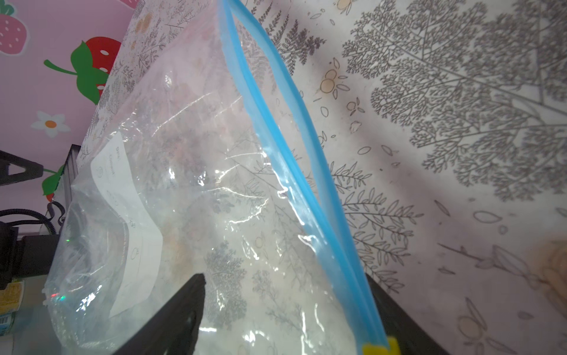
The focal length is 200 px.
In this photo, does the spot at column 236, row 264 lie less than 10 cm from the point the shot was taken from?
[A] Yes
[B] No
B
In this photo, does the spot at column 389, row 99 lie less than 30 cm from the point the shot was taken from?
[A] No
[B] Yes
B
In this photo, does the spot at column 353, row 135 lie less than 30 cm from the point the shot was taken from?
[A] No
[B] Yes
B
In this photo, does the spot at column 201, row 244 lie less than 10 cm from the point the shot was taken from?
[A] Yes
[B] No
B
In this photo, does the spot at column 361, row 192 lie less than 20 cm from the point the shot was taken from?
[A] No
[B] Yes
B
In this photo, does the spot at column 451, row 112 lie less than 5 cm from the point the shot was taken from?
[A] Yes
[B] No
B
